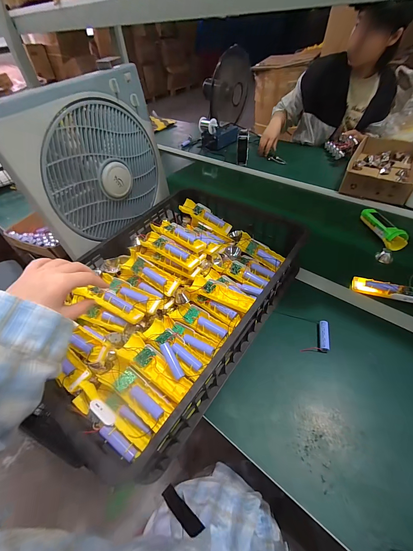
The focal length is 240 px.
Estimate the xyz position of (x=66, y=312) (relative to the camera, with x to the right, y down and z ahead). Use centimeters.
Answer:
(-16.8, 4.4, 28.4)

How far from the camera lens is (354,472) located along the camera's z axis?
37.5 centimetres

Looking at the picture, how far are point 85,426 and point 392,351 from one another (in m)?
0.603

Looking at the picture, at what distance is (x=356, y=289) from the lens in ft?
1.956

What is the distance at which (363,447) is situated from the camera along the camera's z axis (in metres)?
0.392

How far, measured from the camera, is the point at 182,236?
1.968 feet

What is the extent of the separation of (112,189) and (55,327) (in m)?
0.419

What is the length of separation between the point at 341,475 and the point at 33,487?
4.002 ft

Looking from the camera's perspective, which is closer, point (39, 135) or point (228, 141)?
point (39, 135)

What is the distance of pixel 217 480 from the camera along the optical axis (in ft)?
1.512

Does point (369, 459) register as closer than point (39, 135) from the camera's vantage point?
Yes

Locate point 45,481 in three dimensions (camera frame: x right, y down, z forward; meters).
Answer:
(-0.662, 0.848, 0.974)

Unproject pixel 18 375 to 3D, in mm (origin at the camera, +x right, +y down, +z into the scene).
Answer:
(-189, 100, 237)

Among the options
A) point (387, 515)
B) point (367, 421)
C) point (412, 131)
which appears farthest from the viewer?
point (412, 131)

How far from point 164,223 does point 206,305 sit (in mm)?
275

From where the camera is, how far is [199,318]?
50.1 centimetres

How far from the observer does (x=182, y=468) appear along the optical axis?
3.135 ft

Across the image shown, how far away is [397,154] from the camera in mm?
1026

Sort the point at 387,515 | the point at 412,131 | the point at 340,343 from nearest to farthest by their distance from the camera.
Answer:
1. the point at 387,515
2. the point at 340,343
3. the point at 412,131

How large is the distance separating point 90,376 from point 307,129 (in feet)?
4.554

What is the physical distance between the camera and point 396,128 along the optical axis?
1024 millimetres

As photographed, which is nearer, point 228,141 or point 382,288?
point 382,288

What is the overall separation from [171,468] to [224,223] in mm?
987
